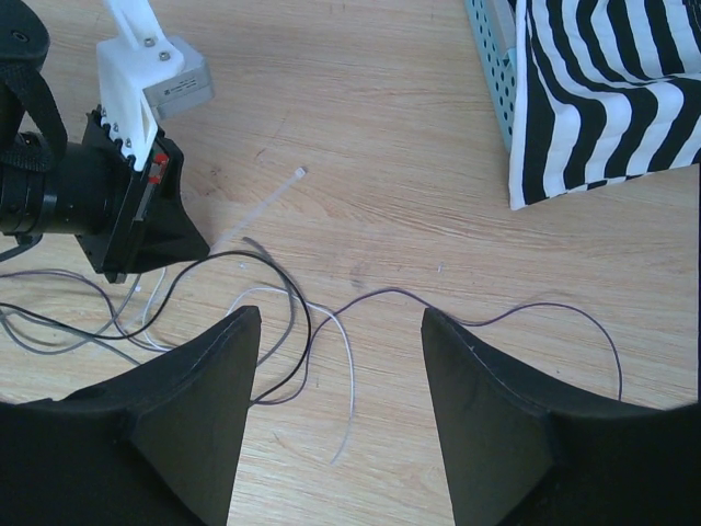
To bring the tool in line with the black-and-white striped cloth located at [607, 114], nudge it right.
The camera depth at the light blue basket located at [495, 68] is 37.8 cm.
Measured sideways from the fingers, the position of the strap located at [20, 77] is 14.0 cm left.
In the gripper's forward direction, the gap from the tips to the strap located at [20, 77] measures 10.1 cm.
